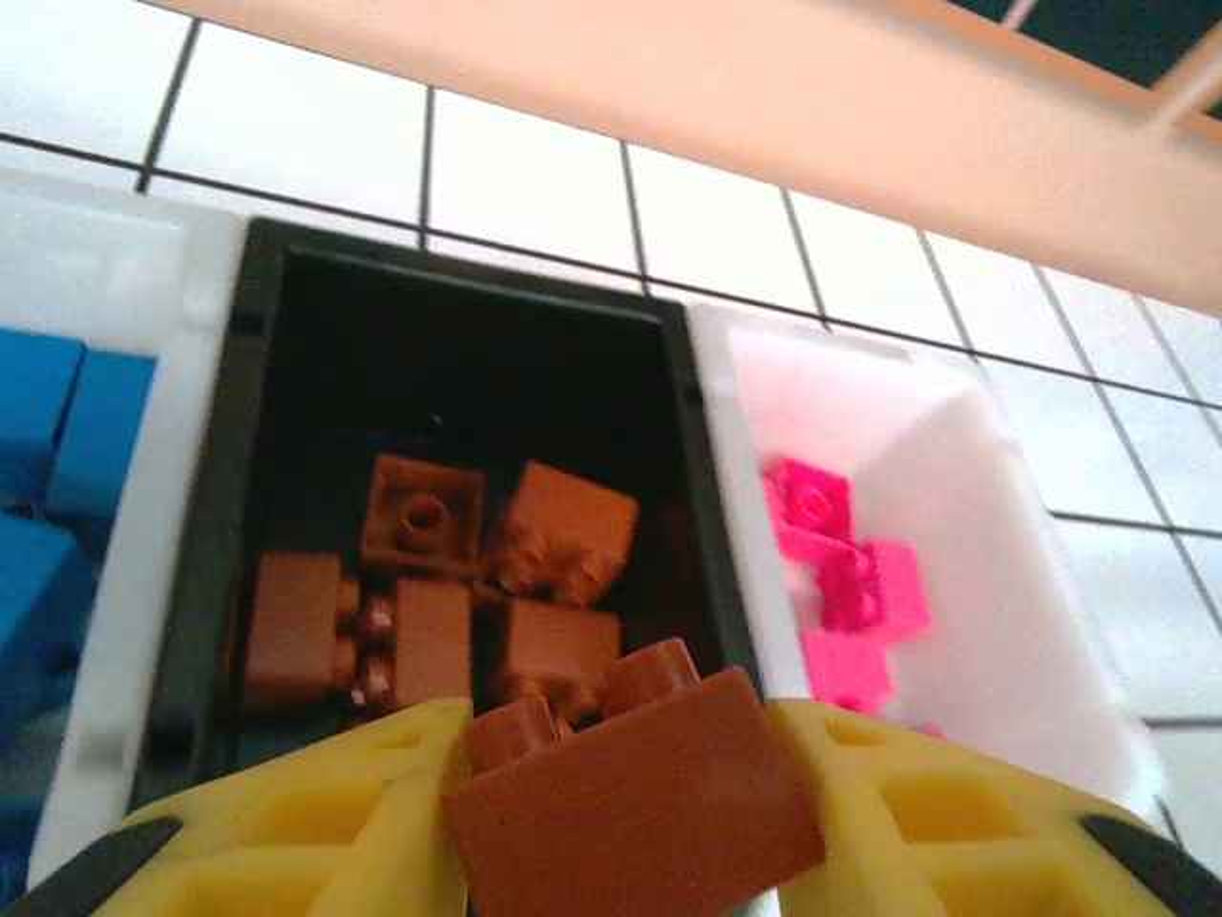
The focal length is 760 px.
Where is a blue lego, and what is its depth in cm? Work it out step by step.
Pixel: (41, 363)
Edges: (42, 335), (42, 495)
Size in the image = 495 - 335 = 160 px
Real size ≈ 4.2 cm
Depth = focal length · real size / size in the image = 760 · 4.2 / 160 = 19.9 cm
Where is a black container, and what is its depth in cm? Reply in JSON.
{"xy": [367, 348], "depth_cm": 21.1}
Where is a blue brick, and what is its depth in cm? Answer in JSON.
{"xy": [111, 386], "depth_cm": 19.3}
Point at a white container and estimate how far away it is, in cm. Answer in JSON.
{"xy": [121, 272], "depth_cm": 17.9}
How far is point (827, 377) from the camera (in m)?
0.248
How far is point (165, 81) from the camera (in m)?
0.299
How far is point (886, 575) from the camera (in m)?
0.261
